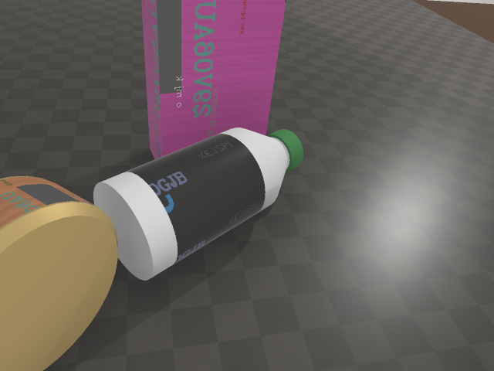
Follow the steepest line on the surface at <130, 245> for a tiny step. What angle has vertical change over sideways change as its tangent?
90°

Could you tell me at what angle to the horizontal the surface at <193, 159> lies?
3°

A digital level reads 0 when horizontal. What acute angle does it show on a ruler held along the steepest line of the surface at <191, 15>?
90°

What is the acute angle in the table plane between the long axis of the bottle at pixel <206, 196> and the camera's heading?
41°

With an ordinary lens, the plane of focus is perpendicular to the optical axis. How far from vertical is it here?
38°

